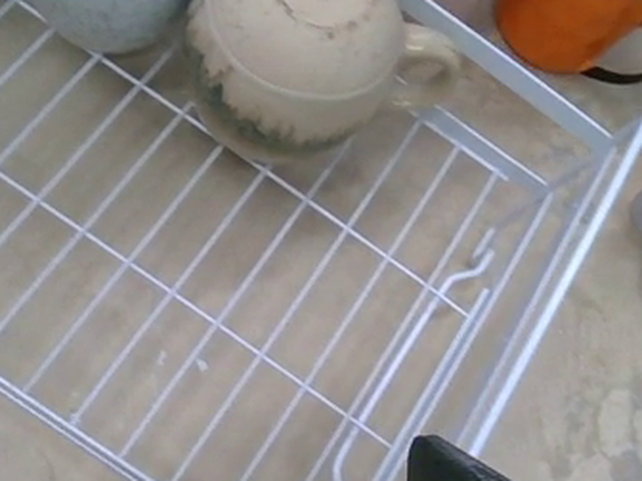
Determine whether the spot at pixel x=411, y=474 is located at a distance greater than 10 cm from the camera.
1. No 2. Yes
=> 2. Yes
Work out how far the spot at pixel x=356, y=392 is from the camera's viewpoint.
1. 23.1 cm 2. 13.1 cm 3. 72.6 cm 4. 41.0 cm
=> 4. 41.0 cm
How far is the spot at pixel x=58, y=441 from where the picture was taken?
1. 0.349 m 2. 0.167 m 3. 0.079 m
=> 1. 0.349 m
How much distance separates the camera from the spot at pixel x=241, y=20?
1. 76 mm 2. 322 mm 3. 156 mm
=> 2. 322 mm
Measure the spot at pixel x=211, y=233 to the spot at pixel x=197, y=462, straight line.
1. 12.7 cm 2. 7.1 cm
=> 1. 12.7 cm
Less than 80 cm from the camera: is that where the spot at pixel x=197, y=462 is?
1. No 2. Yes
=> 2. Yes
